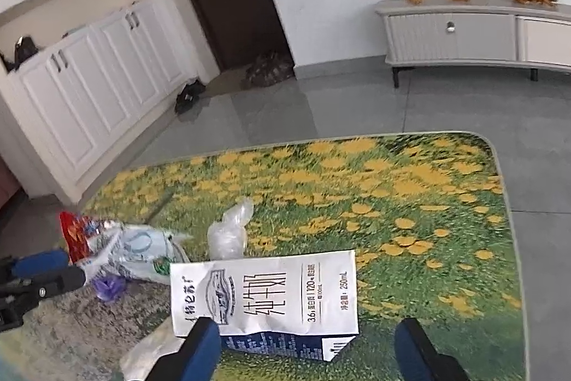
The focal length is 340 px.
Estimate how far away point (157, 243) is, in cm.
29.6
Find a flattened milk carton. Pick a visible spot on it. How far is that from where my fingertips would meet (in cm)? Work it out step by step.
Where the fingertips would meet: pixel (310, 331), depth ≈ 12.9 cm
Flattened milk carton: pixel (270, 294), depth ≈ 21.1 cm
Ahead = object depth - fingertip depth = 21.1 - 12.9 = 8.2 cm
Right of the fingertips ≈ -2.4 cm
Down from the fingertips ≈ -0.1 cm
Straight-line distance = sqrt(ahead^2 + right^2 + down^2) = sqrt(8.2^2 + (-2.4)^2 + (-0.1)^2) = 8.5 cm
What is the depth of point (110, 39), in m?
1.730
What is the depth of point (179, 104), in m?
2.145
